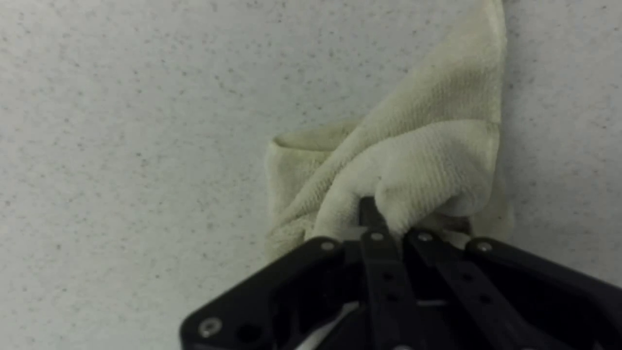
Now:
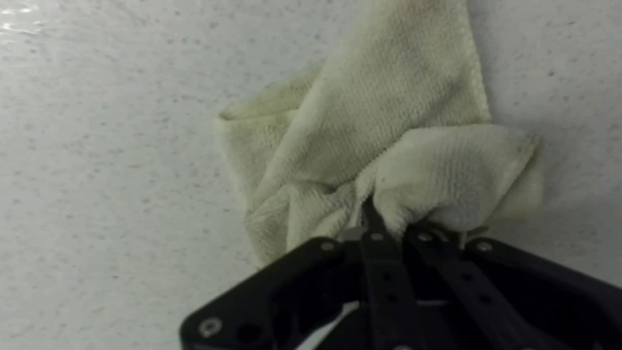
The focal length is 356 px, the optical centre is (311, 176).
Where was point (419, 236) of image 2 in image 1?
on the gripper
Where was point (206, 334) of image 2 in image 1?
on the gripper
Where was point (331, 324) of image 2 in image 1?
moved
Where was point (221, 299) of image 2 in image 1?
on the gripper
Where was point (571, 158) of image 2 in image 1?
hidden
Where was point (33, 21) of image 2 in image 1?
out of view
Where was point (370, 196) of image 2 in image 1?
moved
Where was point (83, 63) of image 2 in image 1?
out of view
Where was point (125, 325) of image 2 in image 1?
out of view
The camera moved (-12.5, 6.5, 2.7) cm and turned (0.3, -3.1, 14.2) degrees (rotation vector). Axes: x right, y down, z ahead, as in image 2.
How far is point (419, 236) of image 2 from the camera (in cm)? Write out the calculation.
Same point in image 1: it moves with the camera, so can't triangulate
Depth by eye ~ 12.8 cm
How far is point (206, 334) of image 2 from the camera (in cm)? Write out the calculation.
Same point in image 1: it moves with the camera, so can't triangulate
Depth by eye ~ 8.3 cm
